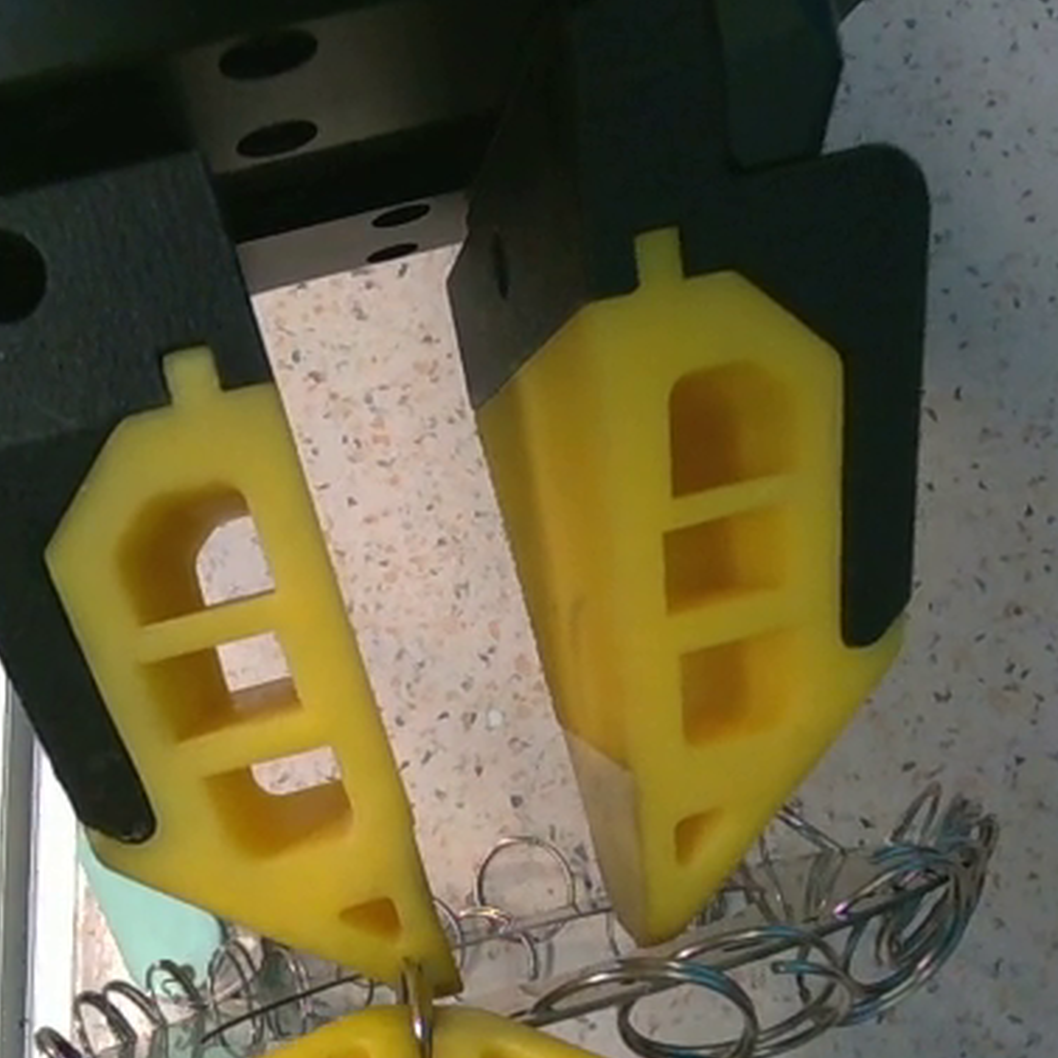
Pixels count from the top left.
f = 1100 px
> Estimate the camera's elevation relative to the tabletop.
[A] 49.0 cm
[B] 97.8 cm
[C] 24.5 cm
[C]
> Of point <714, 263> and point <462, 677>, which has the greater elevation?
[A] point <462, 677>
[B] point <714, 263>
[B]
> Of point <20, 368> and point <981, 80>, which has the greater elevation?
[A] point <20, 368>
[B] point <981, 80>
[A]
